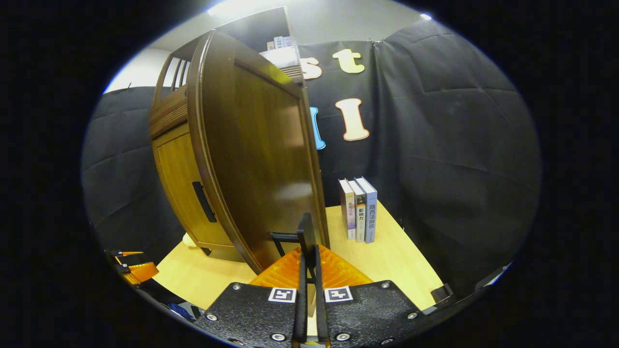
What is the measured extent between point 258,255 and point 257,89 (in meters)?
0.187

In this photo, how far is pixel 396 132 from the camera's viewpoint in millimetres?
724

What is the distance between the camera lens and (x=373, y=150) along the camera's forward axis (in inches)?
35.55

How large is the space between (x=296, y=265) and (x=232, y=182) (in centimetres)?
8.5

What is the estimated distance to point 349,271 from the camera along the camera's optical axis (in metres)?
0.086

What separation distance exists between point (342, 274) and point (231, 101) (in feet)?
0.550

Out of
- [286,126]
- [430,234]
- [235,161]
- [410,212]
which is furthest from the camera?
[410,212]

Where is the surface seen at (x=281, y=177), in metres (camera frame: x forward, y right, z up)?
(0.184, -0.035, 0.001)

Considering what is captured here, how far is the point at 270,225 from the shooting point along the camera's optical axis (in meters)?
0.143

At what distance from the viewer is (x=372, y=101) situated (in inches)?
32.04

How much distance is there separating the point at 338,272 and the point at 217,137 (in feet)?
0.438

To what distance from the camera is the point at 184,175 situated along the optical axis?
0.333 metres

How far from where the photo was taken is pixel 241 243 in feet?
0.330

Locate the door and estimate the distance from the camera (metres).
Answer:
(256, 159), 0.136 metres

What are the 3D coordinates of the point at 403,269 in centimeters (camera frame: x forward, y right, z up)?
(32.4, 28.0, -31.5)

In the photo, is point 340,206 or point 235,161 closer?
point 235,161

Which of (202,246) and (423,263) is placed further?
(202,246)

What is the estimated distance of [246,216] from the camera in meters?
0.112
